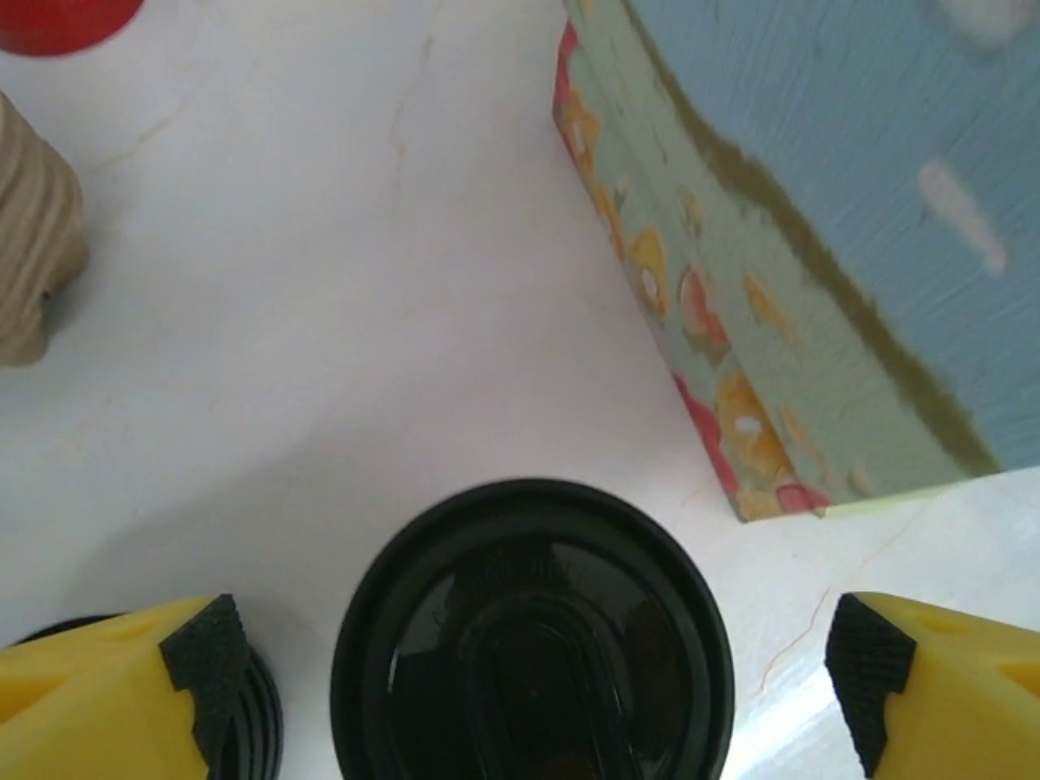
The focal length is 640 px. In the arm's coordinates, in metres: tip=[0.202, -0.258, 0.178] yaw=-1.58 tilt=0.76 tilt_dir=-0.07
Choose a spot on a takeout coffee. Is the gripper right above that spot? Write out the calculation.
Takeout coffee: at (535, 624)
Going straight down, the gripper lands at: (519, 616)
Gap right in the picture: about 0.004 m
Gap up in the picture: about -0.001 m
Picture right, in the arm's axes = (cos(yaw), sin(yaw)) = (cos(-1.58), sin(-1.58)) = (-0.009, -1.000)
Picture up, in the arm's axes = (-sin(yaw), cos(yaw)) = (1.000, -0.009)
Move = gap right * picture right + gap up * picture up = 0.004 * (-0.009, -1.000) + (-0.001) * (1.000, -0.009) = (-0.001, -0.004) m
Target = tip + move = (0.202, -0.258) + (-0.001, -0.004) = (0.201, -0.262) m
Length of the move = sqrt((-0.001)^2 + (-0.004)^2) = 0.004 m
Lined up (within 0.02 m)? 0.004 < 0.02, so yes
